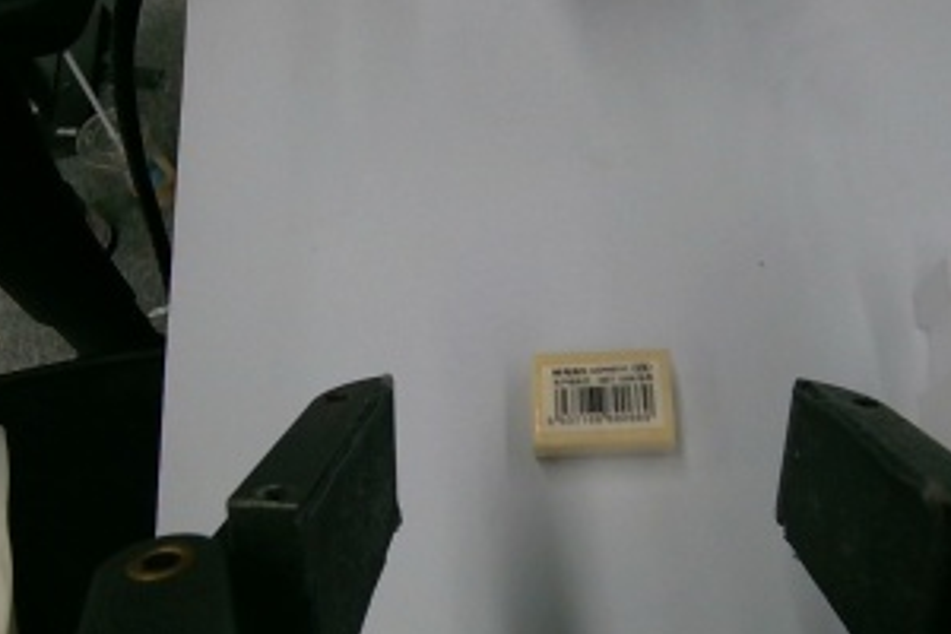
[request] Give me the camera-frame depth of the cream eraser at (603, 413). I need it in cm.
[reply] 15.7 centimeters
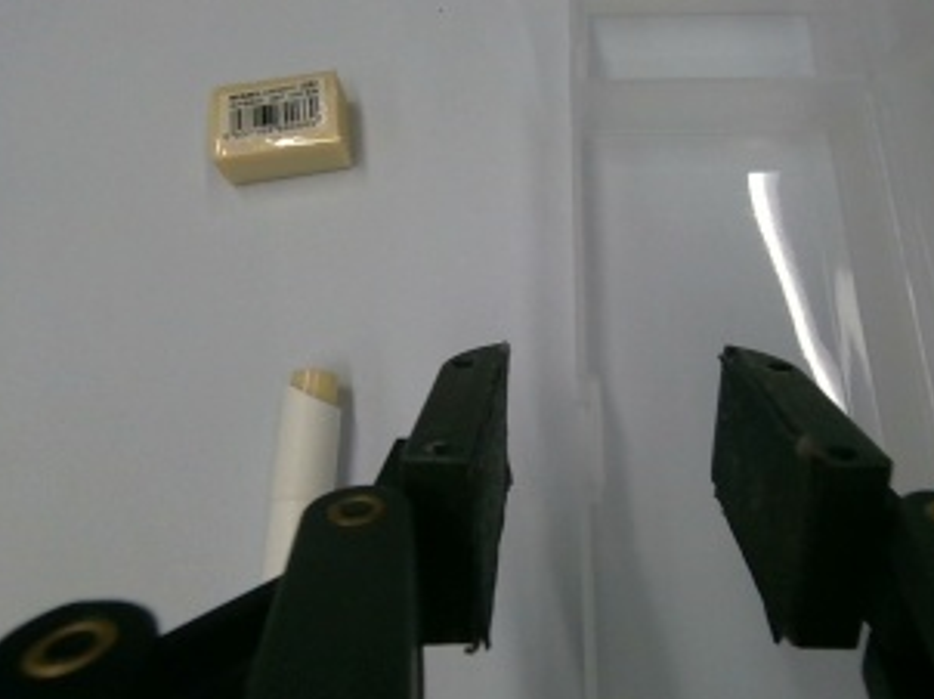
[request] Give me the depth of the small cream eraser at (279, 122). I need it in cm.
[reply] 16.8 centimeters
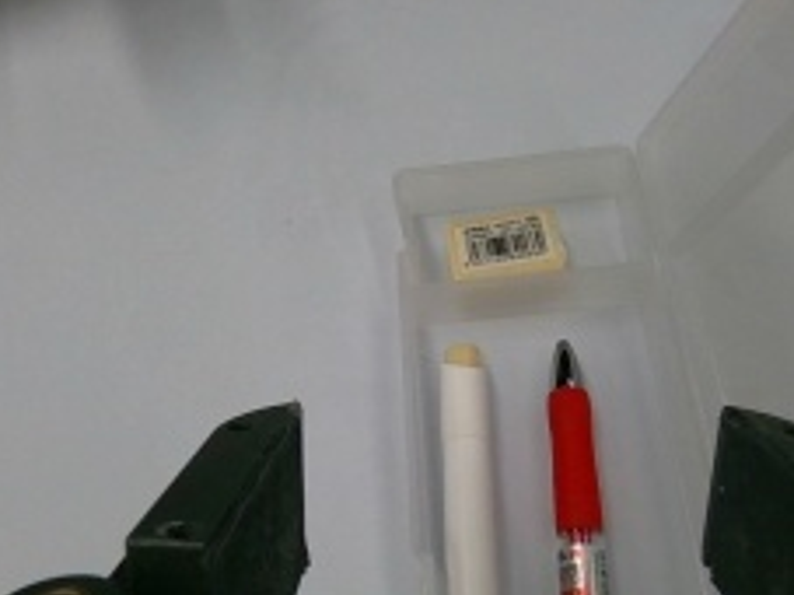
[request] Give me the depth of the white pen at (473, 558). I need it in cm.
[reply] 19.4 centimeters
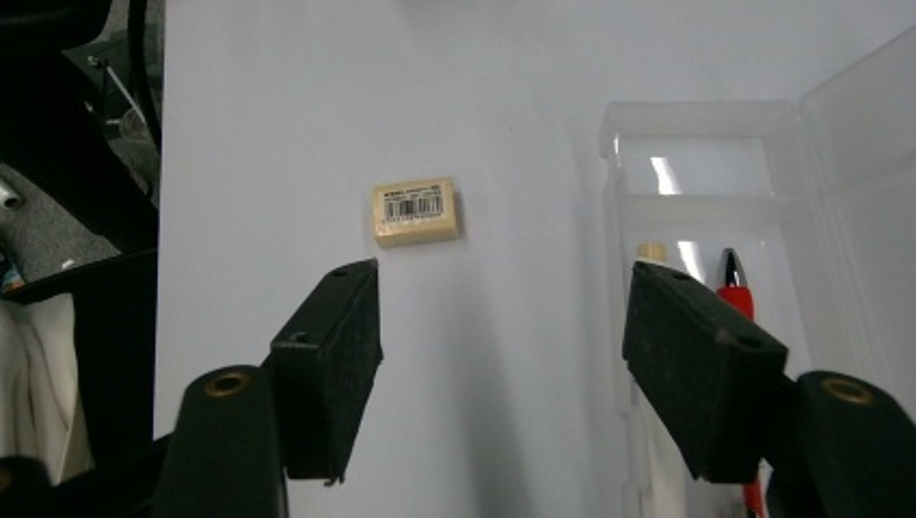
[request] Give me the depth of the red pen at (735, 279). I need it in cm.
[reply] 16.7 centimeters
